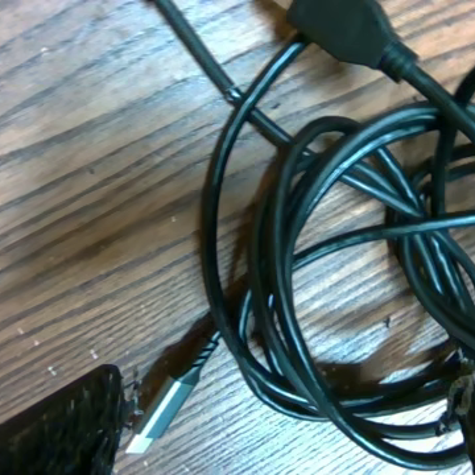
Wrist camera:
How far left/right, up/down and in/out from the fingertips is the silver-tipped plug located at column 160, row 421 in centimeters? Return JSON. Positive means right and up and forward.
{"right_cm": -4.2, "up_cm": -3.8, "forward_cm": 2.4}
I need to point straight at the thick black plug located at column 345, row 27. How much left/right, how much up/down in centimeters? Return JSON. Positive means right and up.
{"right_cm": 1.2, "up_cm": 7.3}
Question for the scene: gripper goes 9 centimeters ahead in its facing direction — is the thick black plug located at column 345, row 27 still beyond it? Return JSON.
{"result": false}
